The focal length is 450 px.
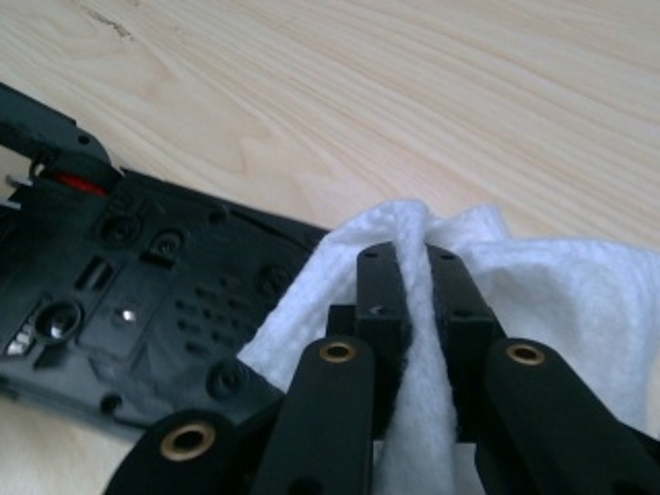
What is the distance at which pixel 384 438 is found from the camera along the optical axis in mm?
72

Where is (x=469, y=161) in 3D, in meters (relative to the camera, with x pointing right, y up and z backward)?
(0.056, 0.034, -0.177)

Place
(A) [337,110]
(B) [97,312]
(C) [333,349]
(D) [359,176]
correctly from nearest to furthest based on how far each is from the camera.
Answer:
(C) [333,349], (B) [97,312], (D) [359,176], (A) [337,110]

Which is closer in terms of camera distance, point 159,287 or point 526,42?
point 159,287

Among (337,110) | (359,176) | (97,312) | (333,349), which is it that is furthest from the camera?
(337,110)

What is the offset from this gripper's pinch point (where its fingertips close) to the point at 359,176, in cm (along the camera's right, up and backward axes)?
(-0.4, 3.7, -6.8)

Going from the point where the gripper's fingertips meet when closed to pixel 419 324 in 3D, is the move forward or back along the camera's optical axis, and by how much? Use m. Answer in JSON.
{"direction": "back", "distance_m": 0.030}

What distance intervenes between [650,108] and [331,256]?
0.177 m

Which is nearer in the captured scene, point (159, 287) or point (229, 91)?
point (159, 287)

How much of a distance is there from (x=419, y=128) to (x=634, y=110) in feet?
0.304

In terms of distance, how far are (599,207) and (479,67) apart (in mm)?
97

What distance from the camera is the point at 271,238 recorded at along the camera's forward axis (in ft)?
0.353

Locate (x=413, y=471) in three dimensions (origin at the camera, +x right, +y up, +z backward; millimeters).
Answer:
(13, -34, -68)

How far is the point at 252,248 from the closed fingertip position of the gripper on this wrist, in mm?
36

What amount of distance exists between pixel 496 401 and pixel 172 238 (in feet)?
0.303

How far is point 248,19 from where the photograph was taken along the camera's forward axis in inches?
10.42

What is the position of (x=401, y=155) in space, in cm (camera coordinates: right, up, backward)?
(3.0, 3.8, -18.4)

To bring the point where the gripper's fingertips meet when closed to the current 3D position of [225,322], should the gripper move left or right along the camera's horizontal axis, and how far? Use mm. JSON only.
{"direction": "left", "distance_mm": 39}

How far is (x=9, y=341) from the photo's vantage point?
10.8cm

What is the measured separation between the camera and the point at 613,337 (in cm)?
9.0

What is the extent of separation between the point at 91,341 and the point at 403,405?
3.02 inches

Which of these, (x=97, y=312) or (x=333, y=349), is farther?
(x=97, y=312)

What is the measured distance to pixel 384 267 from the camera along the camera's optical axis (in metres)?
0.086

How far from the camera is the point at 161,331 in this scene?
0.110m

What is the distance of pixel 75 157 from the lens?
13.4cm

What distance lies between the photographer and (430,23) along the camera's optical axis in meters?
0.241

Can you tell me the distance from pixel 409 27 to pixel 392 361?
22.0 centimetres
